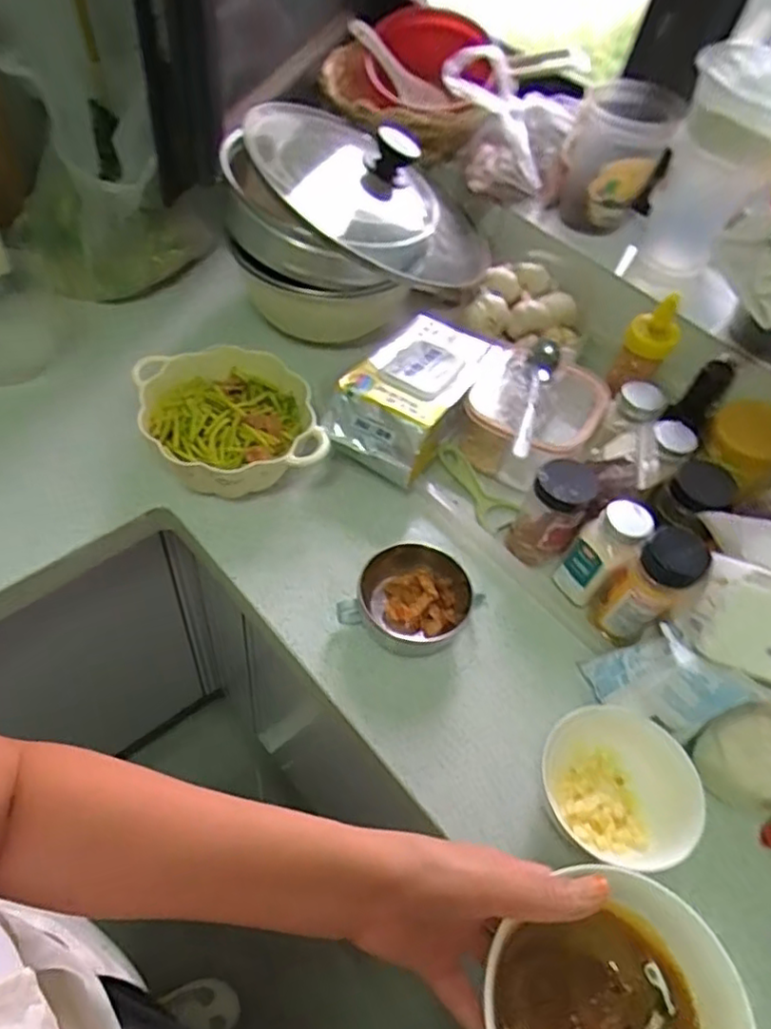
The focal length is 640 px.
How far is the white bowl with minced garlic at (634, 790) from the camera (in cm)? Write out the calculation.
Endpoints: (622, 708), (622, 869)
Physical size ≈ 13.8 cm
Size in pixels = 869 - 708 = 161 px
Distance = focal length · physical size / size in pixels = 640 · 13.8 / 161 = 54.9 cm
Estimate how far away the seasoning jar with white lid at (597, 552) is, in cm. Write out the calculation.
Endpoints: (560, 591), (646, 507)
Physical size ≈ 12.1 cm
Size in pixels = √((646 - 560)² + (591 - 507)²) = 120 px
Distance = focal length · physical size / size in pixels = 640 · 12.1 / 120 = 64.5 cm
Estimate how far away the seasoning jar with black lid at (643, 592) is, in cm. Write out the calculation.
Endpoints: (600, 633), (701, 537)
Physical size ≈ 13.1 cm
Size in pixels = √((701 - 600)² + (633 - 537)²) = 139 px
Distance = focal length · physical size / size in pixels = 640 · 13.1 / 139 = 60.3 cm
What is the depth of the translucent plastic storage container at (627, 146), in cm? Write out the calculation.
Endpoints: (644, 81), (579, 231)
Physical size ≈ 20.7 cm
Size in pixels = √((644 - 579)² + (231 - 81)²) = 163 px
Distance = focal length · physical size / size in pixels = 640 · 20.7 / 163 = 81.3 cm
